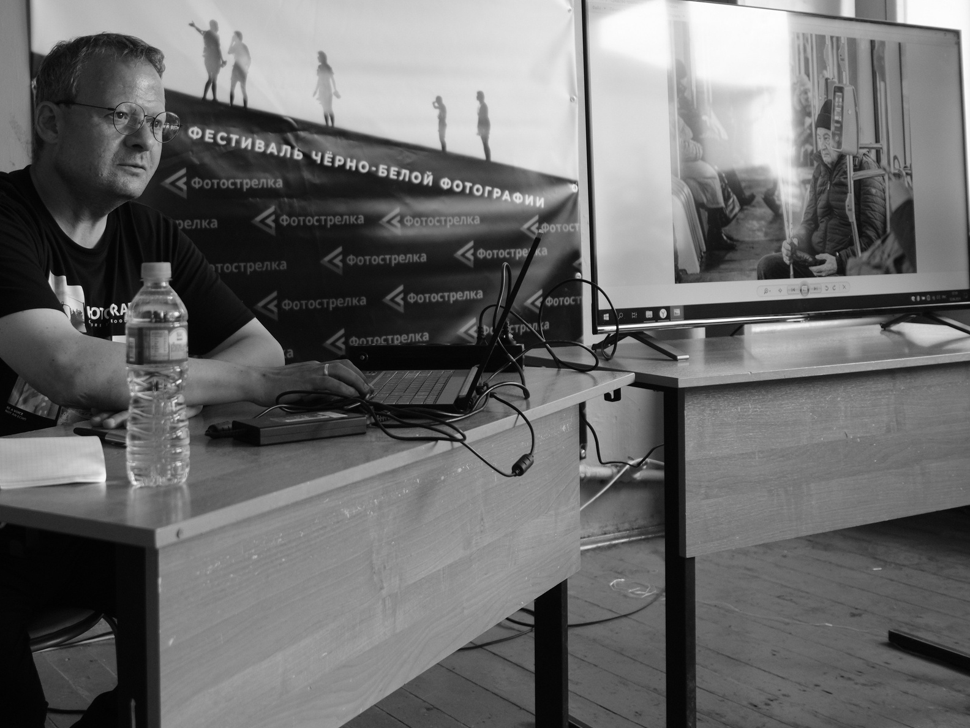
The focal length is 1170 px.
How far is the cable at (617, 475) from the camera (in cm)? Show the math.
Opposite edges: (581, 510), (664, 442)
Physical size ≈ 32.9 cm
Apparent size = √((664 - 581)² + (510 - 442)²) = 107 px
Depth = focal length × physical size / apparent size = 1170 × 32.9 / 107 = 359.7 cm
